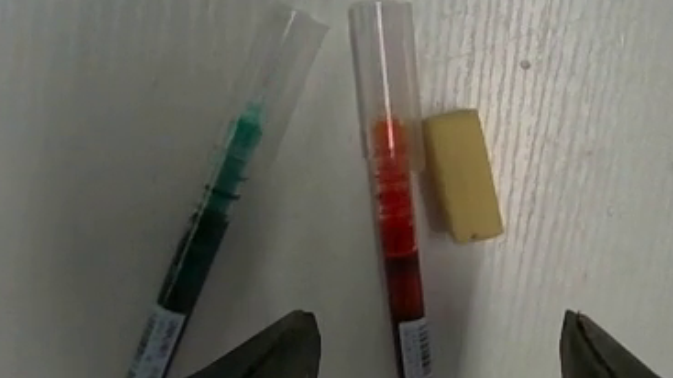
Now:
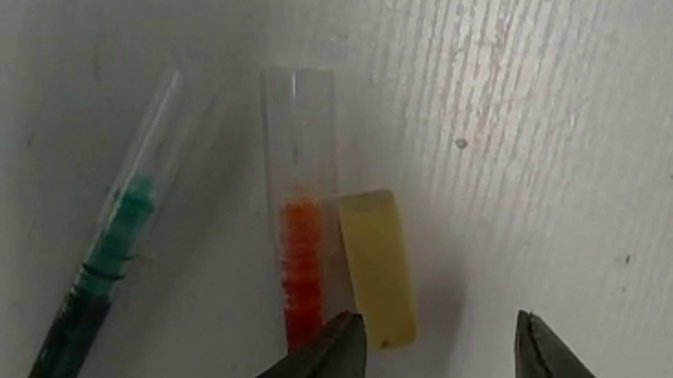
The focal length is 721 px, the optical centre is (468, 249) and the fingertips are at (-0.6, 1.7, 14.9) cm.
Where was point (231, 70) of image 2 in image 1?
[324, 7]
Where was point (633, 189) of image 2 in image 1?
out of view
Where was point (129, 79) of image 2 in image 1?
[240, 19]
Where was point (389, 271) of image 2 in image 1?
[477, 177]
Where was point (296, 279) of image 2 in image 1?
[388, 192]
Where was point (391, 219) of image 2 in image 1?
[476, 133]
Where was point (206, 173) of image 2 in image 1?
[306, 100]
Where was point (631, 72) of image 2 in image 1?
out of view
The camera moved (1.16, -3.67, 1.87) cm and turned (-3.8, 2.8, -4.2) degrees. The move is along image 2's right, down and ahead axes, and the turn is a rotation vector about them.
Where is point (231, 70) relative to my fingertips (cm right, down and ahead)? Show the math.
In image 1: (324, 7)
Lens distortion: small
Without the rotation = (324, 7) rotated by (3.8, -2.8, 4.2) degrees = (303, -62)
Disparity in y = -62 - 70 = -132 px
Pixels from centre = -62 - 249 = -311 px
Depth = (focal length × move down - pixels from centre × move ahead) / disparity = (721 × (-3.67) - (-311) × 1.87) / (-132) = (-2646.07 - (-581.57)) / (-132) = -2064.5 / (-132) = 15.6 cm
Right of the camera = (x - centre x) × depth / focal length = (231 - 468) × 15.6 / 721 = -5.1 cm
Down from the camera = (y - centre y) × depth / focal length = (70 - 249) × 15.6 / 721 = -3.9 cm
From the fingertips = (right, down, depth) - fingertips = (-5.1, -3.9, 15.6) - (-0.6, 1.7, 14.9) = (-4.5, -5.6, 0.7) cm
Between the fingers? no
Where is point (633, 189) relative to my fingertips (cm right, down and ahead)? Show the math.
In image 1: out of view, so can't triangulate
Depth by eye ≈ 18.5 cm
Right of the camera = (x - centre x) × depth / focal length = (633 - 468) × 18.5 / 721 = 4.2 cm
Down from the camera = (y - centre y) × depth / focal length = (189 - 249) × 18.5 / 721 = -1.5 cm
From the fingertips = (right, down, depth) - fingertips = (4.2, -1.5, 18.5) - (-0.6, 1.7, 14.9) = (4.8, -3.2, 3.6) cm
Between the fingers? no
